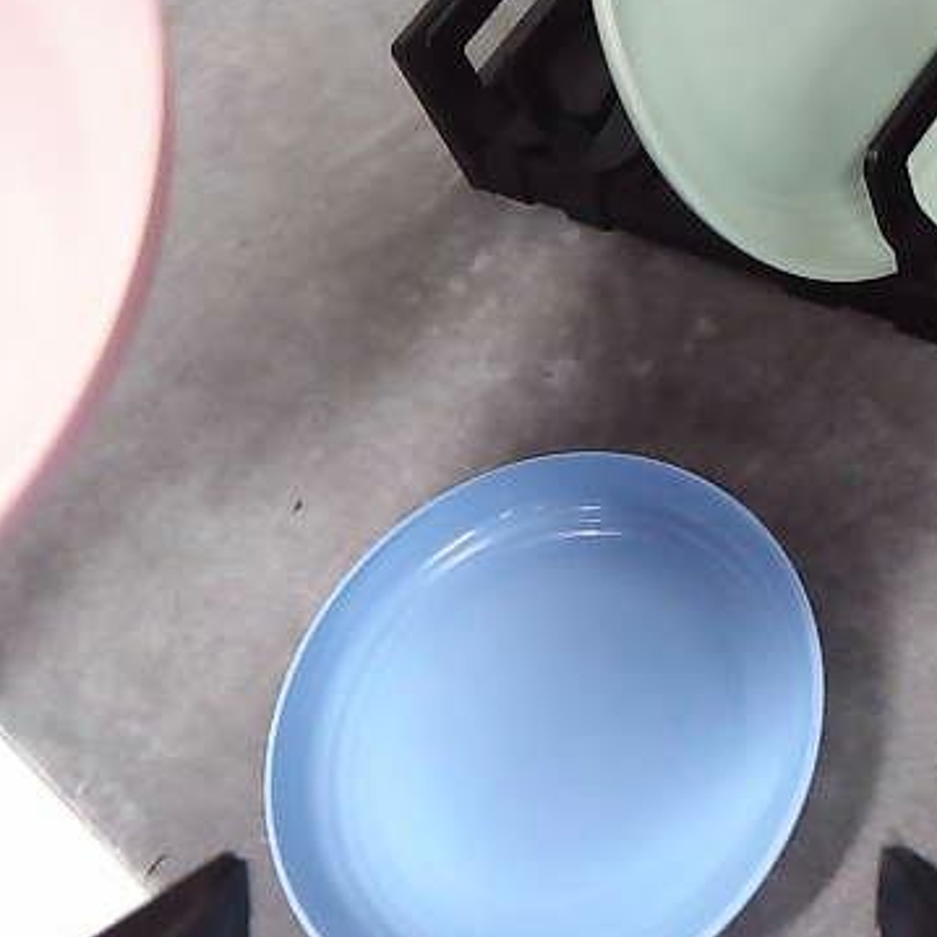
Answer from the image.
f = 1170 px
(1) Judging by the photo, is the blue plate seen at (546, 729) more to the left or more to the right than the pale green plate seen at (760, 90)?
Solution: left
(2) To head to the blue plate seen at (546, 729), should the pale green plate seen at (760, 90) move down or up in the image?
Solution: down
